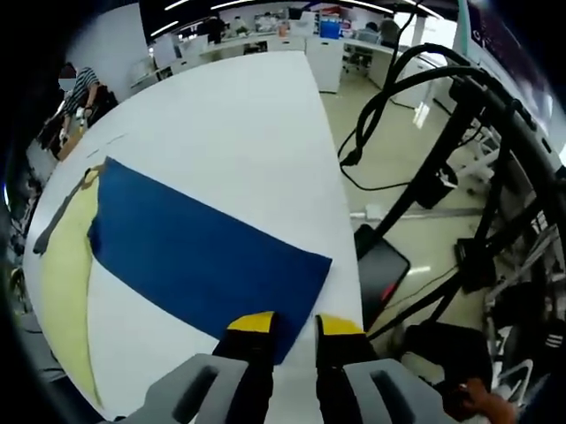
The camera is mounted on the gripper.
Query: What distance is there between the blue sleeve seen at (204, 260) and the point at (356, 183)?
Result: ~46.5 in
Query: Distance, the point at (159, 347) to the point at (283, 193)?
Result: ~7.1 in
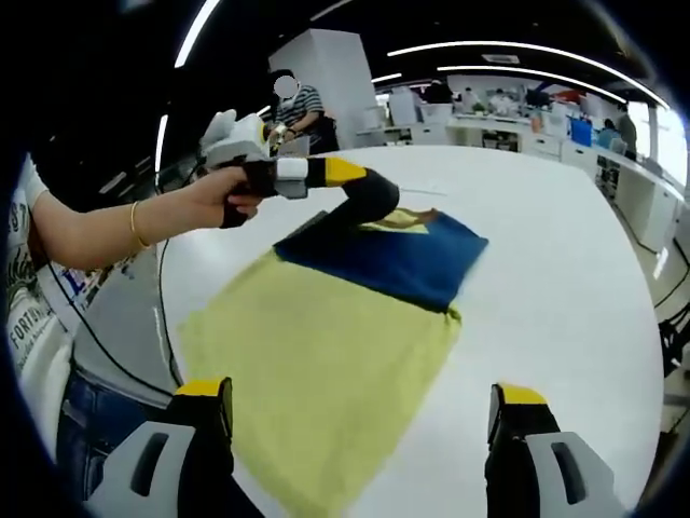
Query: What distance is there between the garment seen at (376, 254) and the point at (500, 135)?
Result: ~199.5 in
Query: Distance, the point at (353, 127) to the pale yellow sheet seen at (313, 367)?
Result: ~119.7 in
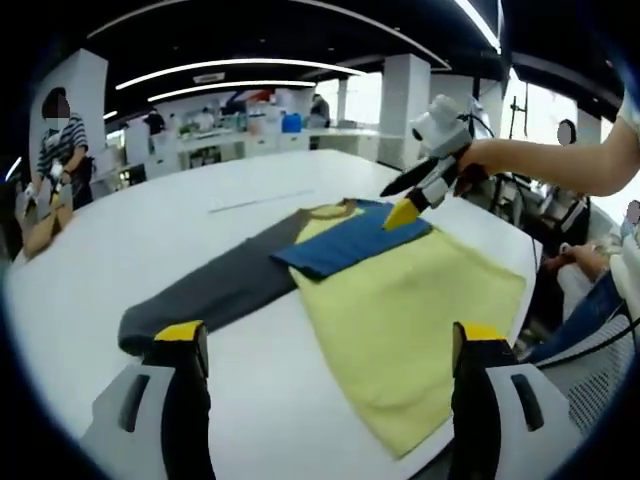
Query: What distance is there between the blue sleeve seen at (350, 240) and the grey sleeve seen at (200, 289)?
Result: ~10.0 in
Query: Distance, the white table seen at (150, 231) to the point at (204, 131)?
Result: ~215.1 in
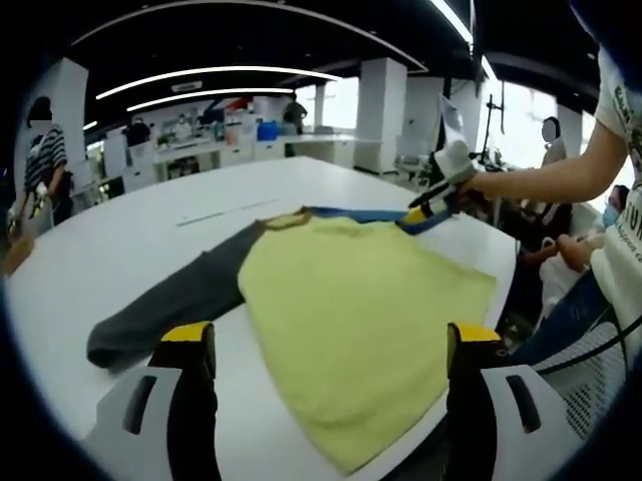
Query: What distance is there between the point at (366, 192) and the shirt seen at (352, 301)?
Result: ~18.5 in
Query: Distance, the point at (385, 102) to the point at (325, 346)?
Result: ~175.2 in
